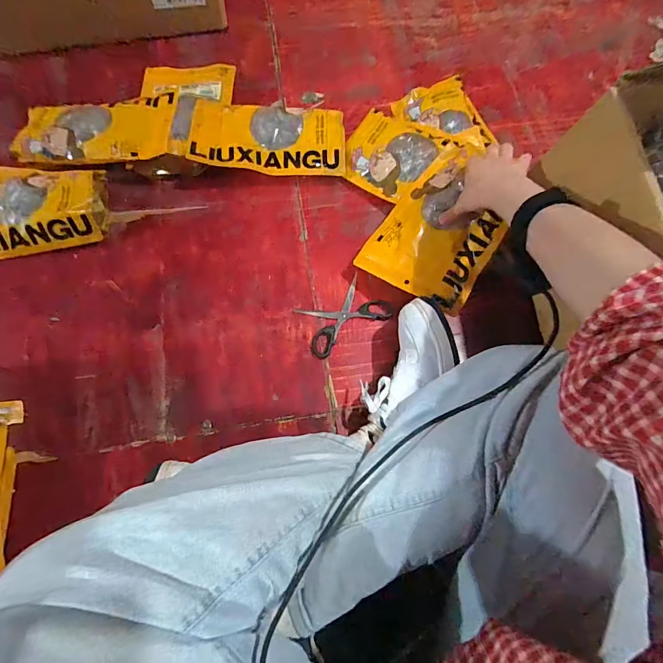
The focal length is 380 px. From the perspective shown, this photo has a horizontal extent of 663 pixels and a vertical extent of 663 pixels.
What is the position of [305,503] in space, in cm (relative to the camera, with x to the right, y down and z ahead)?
(-2.6, 17.2, 38.4)

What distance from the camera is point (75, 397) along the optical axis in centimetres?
54.3

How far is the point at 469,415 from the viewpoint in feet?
1.205

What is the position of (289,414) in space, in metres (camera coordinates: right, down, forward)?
(-0.060, 0.117, 0.544)

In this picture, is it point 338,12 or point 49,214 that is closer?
point 49,214

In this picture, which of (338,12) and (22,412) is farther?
(338,12)

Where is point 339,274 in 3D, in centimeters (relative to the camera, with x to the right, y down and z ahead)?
(1.3, -9.1, 62.0)

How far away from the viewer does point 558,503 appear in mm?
330

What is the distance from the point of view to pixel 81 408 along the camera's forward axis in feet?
1.766

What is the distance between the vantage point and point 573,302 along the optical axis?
0.348 metres

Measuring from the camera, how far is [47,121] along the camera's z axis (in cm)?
64.6

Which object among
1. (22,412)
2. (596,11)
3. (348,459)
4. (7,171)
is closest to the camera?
(348,459)

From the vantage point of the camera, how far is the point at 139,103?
0.659 m

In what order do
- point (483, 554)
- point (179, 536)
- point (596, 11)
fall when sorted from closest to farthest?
point (179, 536) → point (483, 554) → point (596, 11)

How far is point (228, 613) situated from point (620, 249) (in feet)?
1.440

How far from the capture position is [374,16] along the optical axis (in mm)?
830

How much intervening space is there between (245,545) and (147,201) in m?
0.564

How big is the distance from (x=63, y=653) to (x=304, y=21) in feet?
3.443

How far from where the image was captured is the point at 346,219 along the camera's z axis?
0.657 metres

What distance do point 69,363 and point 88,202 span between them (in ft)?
0.820

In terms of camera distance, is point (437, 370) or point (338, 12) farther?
point (338, 12)

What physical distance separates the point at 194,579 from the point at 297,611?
13.7cm

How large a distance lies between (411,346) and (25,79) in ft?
2.869
